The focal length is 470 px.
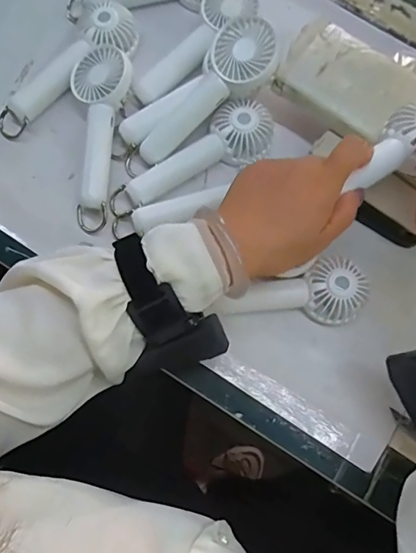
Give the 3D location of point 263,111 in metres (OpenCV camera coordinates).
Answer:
(0.049, -0.147, 0.436)

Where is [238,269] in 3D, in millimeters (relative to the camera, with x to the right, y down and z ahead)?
(21, -4, 325)

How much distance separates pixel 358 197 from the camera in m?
0.362

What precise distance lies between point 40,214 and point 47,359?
175 mm

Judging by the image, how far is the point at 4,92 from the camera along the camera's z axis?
452 mm

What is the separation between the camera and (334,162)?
33.9 cm

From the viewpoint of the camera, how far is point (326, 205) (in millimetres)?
332

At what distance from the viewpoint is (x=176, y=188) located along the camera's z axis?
1.420 feet

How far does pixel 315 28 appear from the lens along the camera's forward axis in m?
0.436

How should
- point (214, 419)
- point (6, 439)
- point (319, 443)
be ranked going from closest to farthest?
point (6, 439) < point (319, 443) < point (214, 419)

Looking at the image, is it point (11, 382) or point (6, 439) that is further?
point (6, 439)

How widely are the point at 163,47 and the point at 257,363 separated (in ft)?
1.097

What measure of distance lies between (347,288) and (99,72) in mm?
294

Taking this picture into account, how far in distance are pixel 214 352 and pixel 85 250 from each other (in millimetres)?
123

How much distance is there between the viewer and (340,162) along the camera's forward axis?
0.338m

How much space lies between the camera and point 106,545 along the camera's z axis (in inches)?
9.03

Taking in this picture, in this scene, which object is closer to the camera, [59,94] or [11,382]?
[11,382]

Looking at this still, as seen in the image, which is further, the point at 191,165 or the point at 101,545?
the point at 191,165

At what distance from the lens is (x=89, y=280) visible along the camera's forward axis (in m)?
0.303

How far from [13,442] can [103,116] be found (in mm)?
290

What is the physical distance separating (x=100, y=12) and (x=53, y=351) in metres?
0.327

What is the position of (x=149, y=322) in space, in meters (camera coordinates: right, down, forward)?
(-0.041, 0.033, 0.323)

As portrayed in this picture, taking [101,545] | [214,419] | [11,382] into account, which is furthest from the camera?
[214,419]
